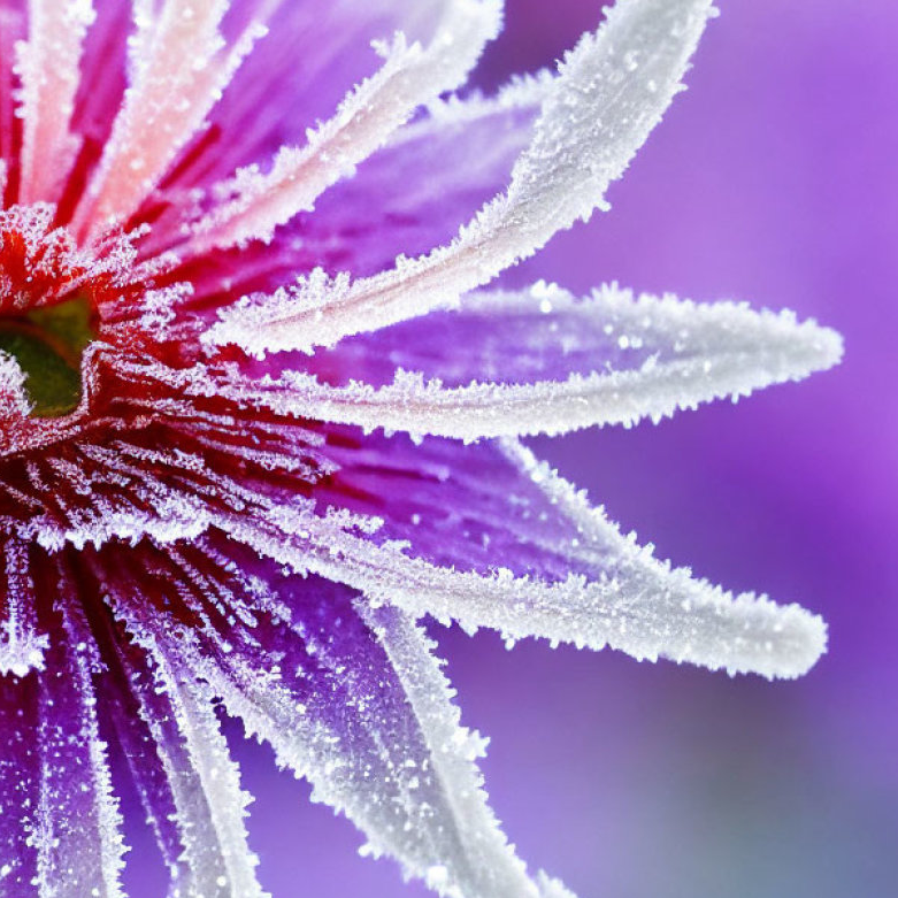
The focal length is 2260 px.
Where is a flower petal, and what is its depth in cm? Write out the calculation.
Position in the image: (565, 363)
Opposite edges: (224, 391), (836, 340)
Apparent size = sqrt((836 - 224)^2 + (391 - 340)^2) = 614 px
Actual size: about 2.4 cm
Depth = focal length * actual size / apparent size = 2260 * 2.4 / 614 = 8.8 cm
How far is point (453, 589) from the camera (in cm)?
8.8
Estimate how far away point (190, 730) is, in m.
0.091
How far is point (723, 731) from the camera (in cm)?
10.0
